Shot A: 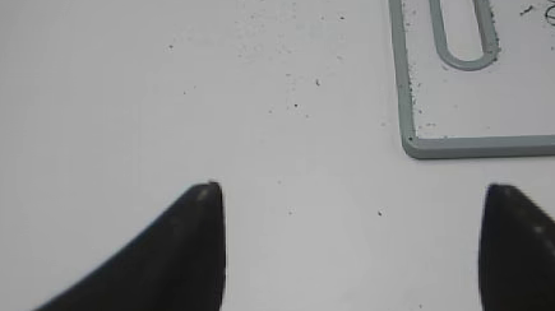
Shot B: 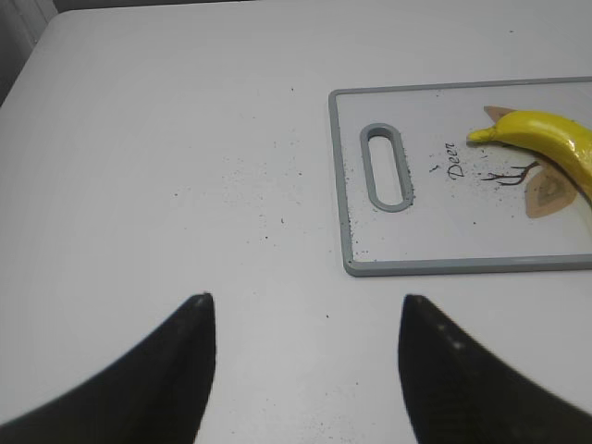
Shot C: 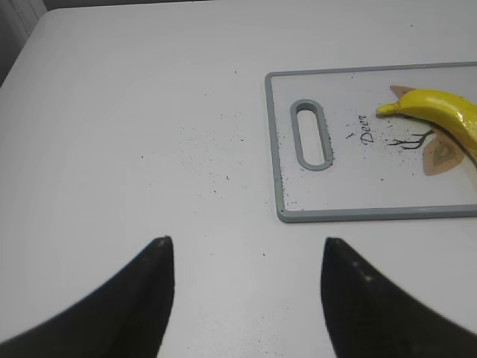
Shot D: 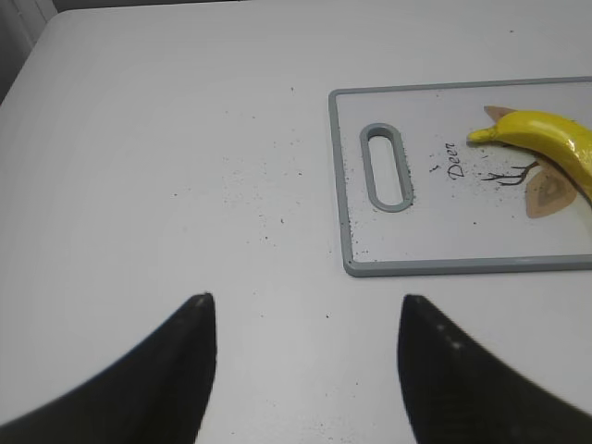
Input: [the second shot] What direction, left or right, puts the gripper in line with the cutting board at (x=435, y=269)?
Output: right
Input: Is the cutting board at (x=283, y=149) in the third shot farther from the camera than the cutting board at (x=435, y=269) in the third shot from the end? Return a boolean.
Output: true
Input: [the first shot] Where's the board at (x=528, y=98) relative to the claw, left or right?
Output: right
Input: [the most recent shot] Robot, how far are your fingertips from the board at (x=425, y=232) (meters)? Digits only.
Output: 0.286
